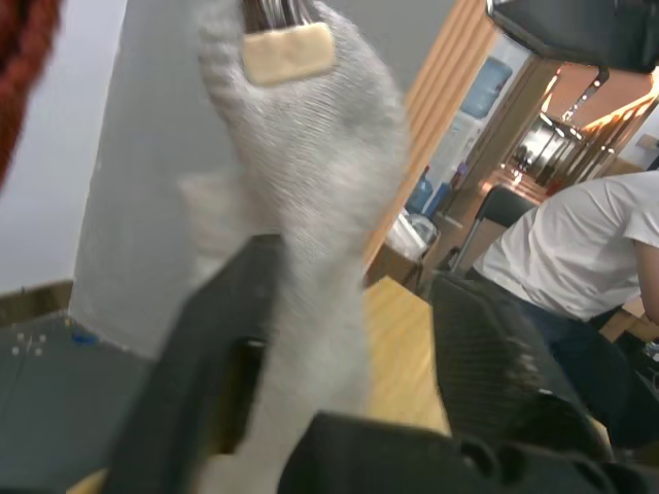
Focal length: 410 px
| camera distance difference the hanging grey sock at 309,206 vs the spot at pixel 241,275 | 2.4 cm |
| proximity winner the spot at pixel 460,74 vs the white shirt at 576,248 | the spot at pixel 460,74 |
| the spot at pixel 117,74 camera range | 71.5 cm |
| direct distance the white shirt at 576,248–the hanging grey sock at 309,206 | 100.7 cm |
